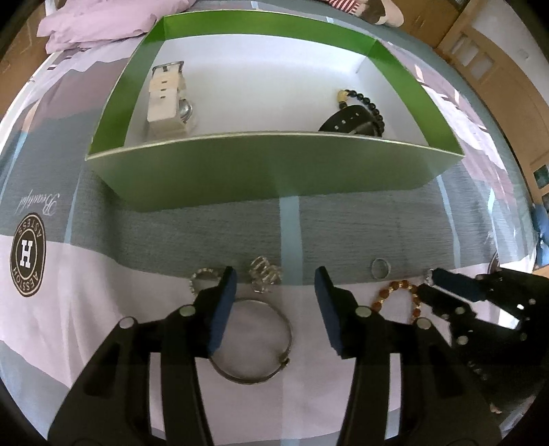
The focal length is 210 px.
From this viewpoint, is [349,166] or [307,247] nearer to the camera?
[349,166]

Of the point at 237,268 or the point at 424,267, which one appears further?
the point at 424,267

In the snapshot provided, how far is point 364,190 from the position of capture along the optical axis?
17.1cm

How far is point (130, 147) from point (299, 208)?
0.119 m

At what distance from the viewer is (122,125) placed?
0.328 feet

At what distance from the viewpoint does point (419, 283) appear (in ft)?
0.515

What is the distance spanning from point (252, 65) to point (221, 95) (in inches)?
2.86

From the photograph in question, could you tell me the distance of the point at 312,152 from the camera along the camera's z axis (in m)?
0.101

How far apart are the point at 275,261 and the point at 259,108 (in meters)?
0.141

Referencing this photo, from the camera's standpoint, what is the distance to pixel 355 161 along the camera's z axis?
117 mm

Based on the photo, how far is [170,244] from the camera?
0.129m

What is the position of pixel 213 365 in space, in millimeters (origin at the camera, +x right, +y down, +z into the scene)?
(-39, 95, 108)

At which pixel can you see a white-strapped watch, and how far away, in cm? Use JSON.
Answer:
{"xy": [166, 100], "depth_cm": 10.3}

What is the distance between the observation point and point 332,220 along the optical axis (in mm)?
159

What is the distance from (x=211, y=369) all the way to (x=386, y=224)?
178 mm

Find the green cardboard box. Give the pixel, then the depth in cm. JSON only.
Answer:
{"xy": [274, 164], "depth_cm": 10.9}

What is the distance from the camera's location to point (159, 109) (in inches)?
3.99

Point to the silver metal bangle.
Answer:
(252, 340)

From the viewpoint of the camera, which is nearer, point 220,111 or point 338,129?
point 338,129

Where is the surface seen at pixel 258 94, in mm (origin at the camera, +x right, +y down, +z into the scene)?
(-16, -126, 188)
